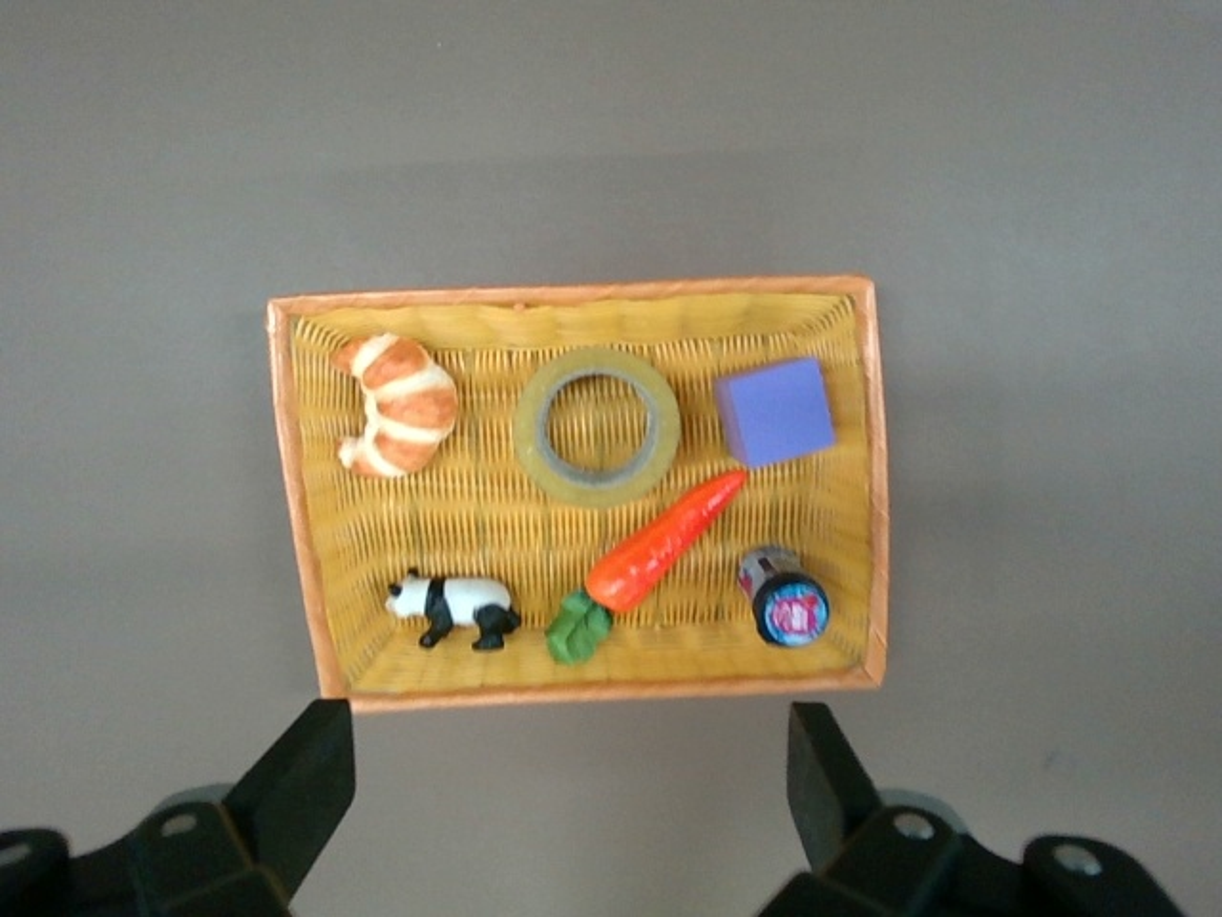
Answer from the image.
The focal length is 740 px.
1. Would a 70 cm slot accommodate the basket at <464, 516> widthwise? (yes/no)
Yes.
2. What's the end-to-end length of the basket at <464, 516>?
About 39.7 cm.
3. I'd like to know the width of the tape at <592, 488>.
About 11.1 cm.
